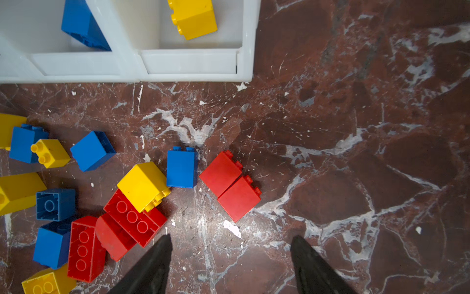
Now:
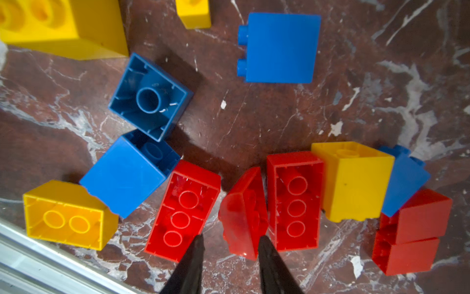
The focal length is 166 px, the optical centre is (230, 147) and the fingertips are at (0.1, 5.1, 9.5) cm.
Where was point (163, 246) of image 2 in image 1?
[77, 272]
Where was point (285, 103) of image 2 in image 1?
[116, 164]
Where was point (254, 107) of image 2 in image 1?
[105, 176]
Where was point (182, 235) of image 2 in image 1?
[85, 261]
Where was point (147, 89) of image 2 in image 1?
[47, 201]
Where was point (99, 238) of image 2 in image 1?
[57, 290]
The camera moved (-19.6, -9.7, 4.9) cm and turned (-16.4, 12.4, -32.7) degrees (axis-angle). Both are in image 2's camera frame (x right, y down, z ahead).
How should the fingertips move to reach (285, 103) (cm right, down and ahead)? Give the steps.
Match in image 1: (116, 164)
Lens distortion: small
With the camera's turn undone = (116, 164) rotated by (16.4, -12.4, 32.7) degrees = (69, 21)
Parallax in x = 69 - 285 = -216 px
Pixels from centre = 69 - 230 = -161 px
Depth = (focal length · move right - pixels from centre · move ahead) / parallax = (166 · (-19.6) - (-161) · 4.9) / (-216) = (-3253.6 - (-788.9)) / (-216) = -2464.7 / (-216) = 11.4 cm
Right of the camera ≈ 3.8 cm
Down from the camera ≈ -2.8 cm
From the fingertips = (right, down, depth) - fingertips = (3.8, -2.8, 11.4) - (0.1, 5.1, 9.5) = (3.7, -7.9, 1.9) cm
Would closing now pinch that exact spot? no
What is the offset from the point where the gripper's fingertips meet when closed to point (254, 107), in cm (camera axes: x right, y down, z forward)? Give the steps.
Match in image 1: (105, 176)
Lens distortion: small
With the camera's turn undone = (105, 176) rotated by (16.4, -12.4, 32.7) degrees = (48, 25)
Parallax in x = 48 - 254 = -206 px
Pixels from centre = 48 - 230 = -182 px
Depth = (focal length · move right - pixels from centre · move ahead) / parallax = (166 · (-19.6) - (-182) · 4.9) / (-206) = (-3253.6 - (-891.8)) / (-206) = -2361.8 / (-206) = 11.5 cm
Right of the camera ≈ 1.7 cm
Down from the camera ≈ -2.6 cm
From the fingertips = (right, down, depth) - fingertips = (1.7, -2.6, 11.5) - (0.1, 5.1, 9.5) = (1.6, -7.7, 2.0) cm
Would closing now pinch that exact spot? no
